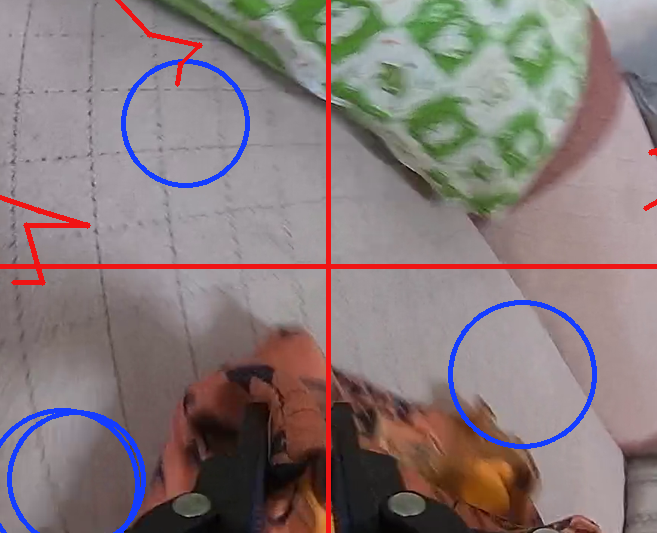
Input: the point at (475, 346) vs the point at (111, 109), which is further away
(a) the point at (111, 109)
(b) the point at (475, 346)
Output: b
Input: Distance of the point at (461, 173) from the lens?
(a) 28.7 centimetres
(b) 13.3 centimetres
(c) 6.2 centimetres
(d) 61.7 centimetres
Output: a
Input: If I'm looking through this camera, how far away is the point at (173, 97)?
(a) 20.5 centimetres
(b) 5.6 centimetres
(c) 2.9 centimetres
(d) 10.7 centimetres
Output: a
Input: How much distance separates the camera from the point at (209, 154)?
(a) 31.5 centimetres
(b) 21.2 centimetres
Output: b
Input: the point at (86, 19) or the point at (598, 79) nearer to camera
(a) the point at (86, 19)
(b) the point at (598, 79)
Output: a
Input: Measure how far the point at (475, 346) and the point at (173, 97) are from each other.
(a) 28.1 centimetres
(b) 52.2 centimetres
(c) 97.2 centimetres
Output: a
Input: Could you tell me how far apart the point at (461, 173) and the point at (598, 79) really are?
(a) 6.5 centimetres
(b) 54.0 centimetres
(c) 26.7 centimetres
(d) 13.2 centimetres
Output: c
